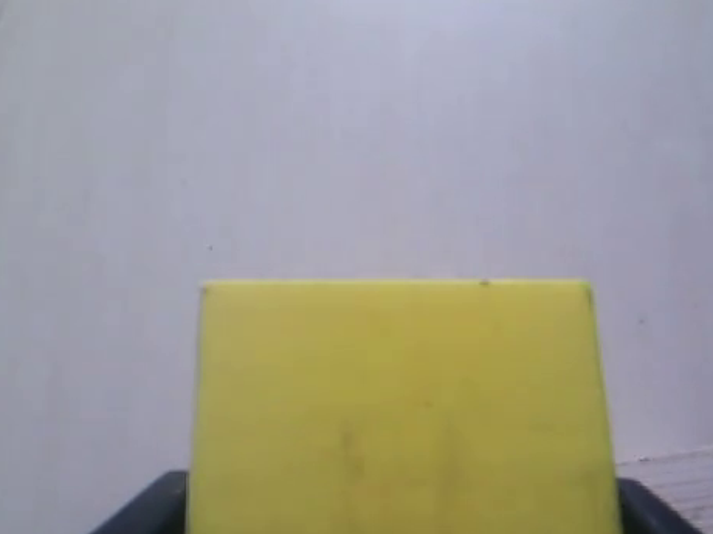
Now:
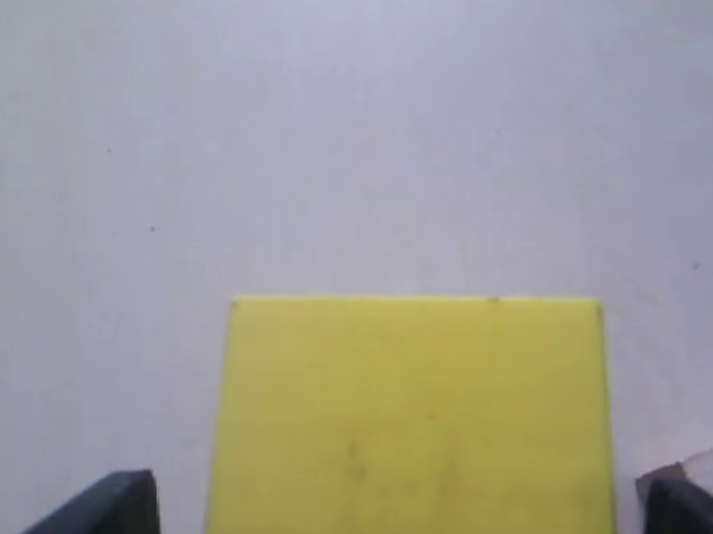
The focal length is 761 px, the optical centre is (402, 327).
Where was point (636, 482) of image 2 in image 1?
hidden
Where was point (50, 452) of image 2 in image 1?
[113, 418]
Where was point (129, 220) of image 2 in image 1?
[192, 240]
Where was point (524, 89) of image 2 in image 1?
[519, 163]
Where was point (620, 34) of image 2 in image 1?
[602, 126]
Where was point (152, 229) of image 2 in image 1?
[209, 249]
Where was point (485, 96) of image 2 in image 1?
[487, 166]
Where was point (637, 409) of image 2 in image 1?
hidden
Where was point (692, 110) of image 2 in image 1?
[653, 194]
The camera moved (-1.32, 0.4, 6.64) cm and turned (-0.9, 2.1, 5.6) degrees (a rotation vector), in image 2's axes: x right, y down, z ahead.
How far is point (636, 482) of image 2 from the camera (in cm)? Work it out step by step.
Match in image 1: hidden, so can't triangulate
Depth ≈ 24.7 cm
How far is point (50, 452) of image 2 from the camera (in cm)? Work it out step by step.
Match in image 1: (113, 418)
Lens distortion: small
Corrected for the turn = (113, 418) rotated by (0.9, -2.1, -5.6) degrees = (91, 437)
Disparity in x = 91 − 50 = 41 px
Pixels from centre = 91 − 402 = -311 px
Depth = (focal length × move right − pixels from centre × move ahead) ÷ disparity = (761 × (-1.32) − (-311) × 6.64) ÷ 41 = (-1004.52 − (-2065.04)) ÷ 41 = 1060.52 ÷ 41 = 25.9 cm
